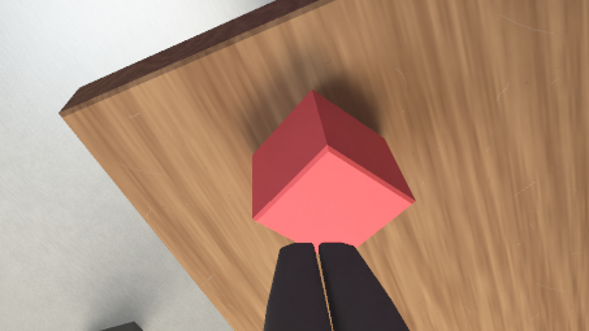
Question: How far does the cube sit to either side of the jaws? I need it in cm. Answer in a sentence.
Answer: The left/right gap between the gripper fingers and the cube measures 1.4cm to the right.

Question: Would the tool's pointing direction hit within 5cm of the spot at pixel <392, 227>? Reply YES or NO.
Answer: NO

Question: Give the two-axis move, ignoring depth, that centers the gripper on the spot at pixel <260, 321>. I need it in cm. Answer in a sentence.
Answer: In the plane normal to the approach direction, the tool must move to align with the spot at pixel <260, 321> by 0.5cm to the left and 18.1cm down.

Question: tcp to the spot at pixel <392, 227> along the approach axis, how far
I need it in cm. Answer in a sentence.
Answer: Projected onto the approach axis, the distance from the fingertips to the spot at pixel <392, 227> comes to 9.0cm.

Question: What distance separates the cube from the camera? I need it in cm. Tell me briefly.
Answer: The distance from the camera to the cube is 14.1cm.

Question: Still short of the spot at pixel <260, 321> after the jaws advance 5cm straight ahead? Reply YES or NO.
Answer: YES

